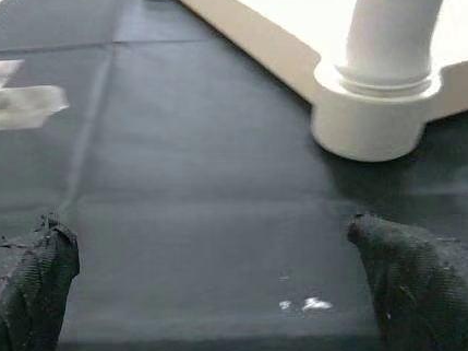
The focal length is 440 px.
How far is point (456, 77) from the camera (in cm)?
22.9
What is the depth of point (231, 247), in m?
0.184
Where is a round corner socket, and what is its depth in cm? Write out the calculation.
Pixel: (372, 125)
Edge pixels: (313, 108), (426, 119)
Span in pixels = sqrt((426 - 313)**2 + (119 - 108)**2) = 114 px
Real span ~ 5.4 cm
Depth = focal length * real span / span in pixels = 440 * 5.4 / 114 = 20.8 cm
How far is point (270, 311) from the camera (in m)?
0.160
